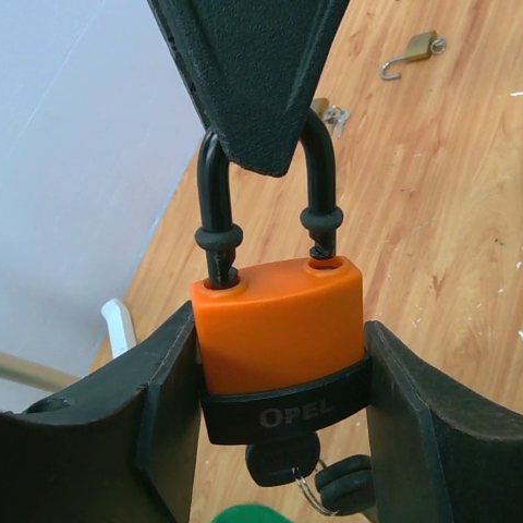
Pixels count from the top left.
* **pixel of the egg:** can't see any egg
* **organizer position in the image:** not in frame
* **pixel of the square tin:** not visible
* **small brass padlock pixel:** (415, 49)
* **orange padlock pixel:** (279, 326)
